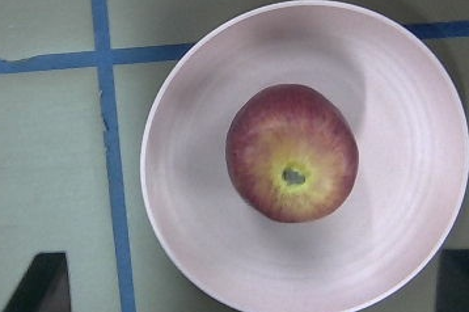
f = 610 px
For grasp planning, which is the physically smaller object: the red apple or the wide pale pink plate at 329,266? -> The red apple
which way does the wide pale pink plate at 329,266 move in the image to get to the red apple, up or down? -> Up
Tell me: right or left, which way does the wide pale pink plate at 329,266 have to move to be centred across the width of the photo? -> Left
